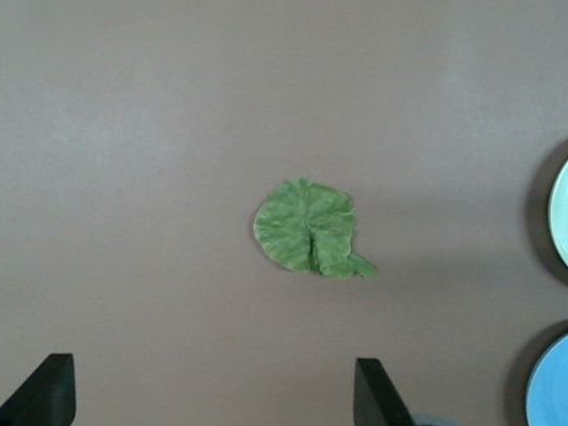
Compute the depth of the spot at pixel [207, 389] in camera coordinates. 57.1 centimeters
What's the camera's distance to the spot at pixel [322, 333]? 57.5 centimeters
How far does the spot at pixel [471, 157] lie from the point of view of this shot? 56.8 centimeters
